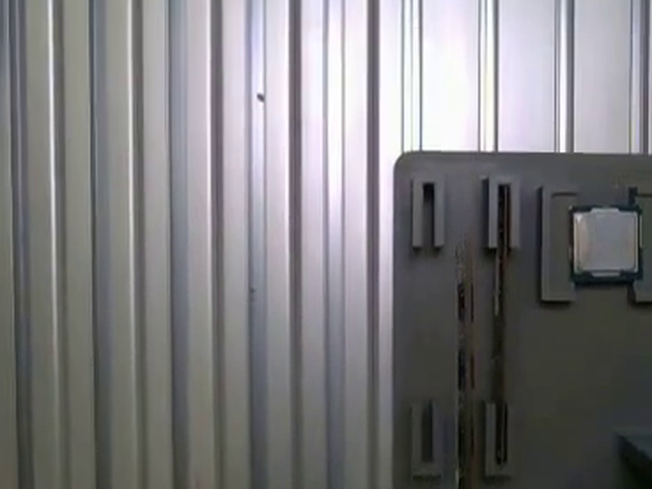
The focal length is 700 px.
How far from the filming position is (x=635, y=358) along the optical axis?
33.4 cm

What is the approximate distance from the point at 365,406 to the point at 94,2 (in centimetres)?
24.7

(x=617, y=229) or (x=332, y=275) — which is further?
(x=332, y=275)

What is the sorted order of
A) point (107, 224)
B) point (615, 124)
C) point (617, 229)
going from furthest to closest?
1. point (107, 224)
2. point (615, 124)
3. point (617, 229)

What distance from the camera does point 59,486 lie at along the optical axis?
369 mm

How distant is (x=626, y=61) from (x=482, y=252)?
0.125 meters

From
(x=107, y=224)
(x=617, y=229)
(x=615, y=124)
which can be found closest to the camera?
(x=617, y=229)

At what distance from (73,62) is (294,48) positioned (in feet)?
0.366

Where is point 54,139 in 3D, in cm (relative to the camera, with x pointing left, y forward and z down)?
(13.5, 37.7, -5.2)

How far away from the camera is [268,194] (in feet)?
1.198

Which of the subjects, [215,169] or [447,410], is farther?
[215,169]

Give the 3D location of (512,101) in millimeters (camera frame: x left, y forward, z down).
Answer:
(-96, 355, -73)

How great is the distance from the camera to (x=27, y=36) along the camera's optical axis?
38.0 cm

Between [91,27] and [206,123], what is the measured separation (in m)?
0.075

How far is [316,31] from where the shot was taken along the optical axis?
0.367 metres

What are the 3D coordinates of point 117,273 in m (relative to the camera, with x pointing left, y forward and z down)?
(0.104, 0.371, 0.016)

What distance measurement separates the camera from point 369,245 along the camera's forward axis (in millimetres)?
358

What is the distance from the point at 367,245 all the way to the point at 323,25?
0.113m

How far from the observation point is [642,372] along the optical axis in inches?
13.14

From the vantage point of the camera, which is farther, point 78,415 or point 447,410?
point 78,415

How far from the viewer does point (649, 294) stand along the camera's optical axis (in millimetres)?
326

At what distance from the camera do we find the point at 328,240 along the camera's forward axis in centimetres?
36.1

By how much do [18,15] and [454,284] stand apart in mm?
258
